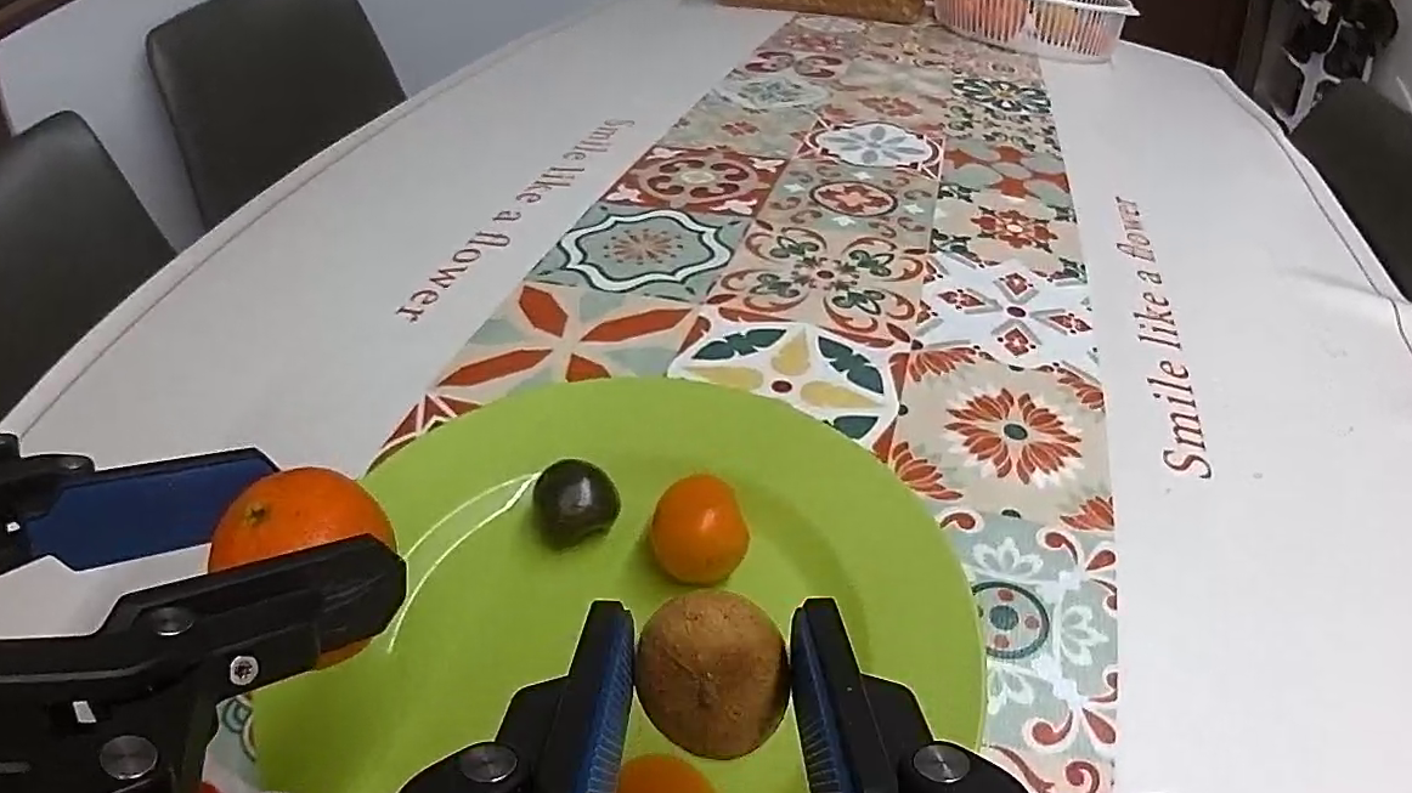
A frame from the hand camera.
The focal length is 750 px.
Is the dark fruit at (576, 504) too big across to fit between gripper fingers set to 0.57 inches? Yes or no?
yes
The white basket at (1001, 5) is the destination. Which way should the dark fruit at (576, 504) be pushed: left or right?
right
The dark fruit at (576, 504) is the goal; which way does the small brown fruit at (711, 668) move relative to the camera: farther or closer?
farther
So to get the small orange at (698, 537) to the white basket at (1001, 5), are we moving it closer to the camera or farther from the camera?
farther
